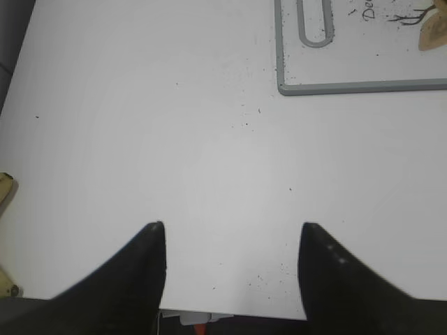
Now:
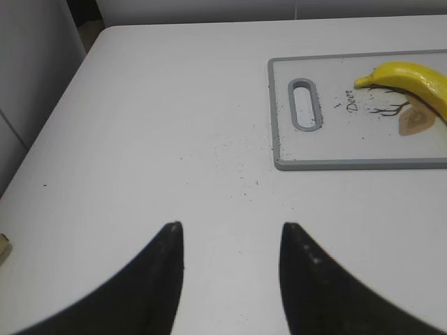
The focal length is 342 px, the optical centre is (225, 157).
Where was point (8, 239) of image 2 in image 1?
[11, 177]
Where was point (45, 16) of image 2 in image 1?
out of view
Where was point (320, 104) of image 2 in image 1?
[332, 10]
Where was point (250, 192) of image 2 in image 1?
[252, 122]
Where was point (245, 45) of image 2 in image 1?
out of view
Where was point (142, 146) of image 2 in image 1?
[133, 70]
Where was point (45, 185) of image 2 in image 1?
[36, 116]
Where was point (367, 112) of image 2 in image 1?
[386, 20]
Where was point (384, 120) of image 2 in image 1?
[404, 30]
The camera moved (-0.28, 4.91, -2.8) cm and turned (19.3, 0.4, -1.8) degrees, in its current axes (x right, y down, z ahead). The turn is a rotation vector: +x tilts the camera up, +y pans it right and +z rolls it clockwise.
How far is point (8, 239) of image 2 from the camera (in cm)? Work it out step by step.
Same point in image 1: (11, 177)
Lens distortion: small
With the camera's turn undone = (11, 177) rotated by (-19.3, -0.4, 1.8) degrees = (-12, 292)
Shift in y = 292 − 239 = 53 px
Pixels from centre = 292 − 157 = 135 px
Depth = (focal length × move down − pixels from centre × move ahead) / shift = (342 × 4.91 − 135 × (-2.8)) / 53 = (1679.22 − (-378)) / 53 = 2057.22 / 53 = 38.8 cm
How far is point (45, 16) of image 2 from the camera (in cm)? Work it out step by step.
Same point in image 1: out of view, so can't triangulate
Depth ≈ 57.1 cm
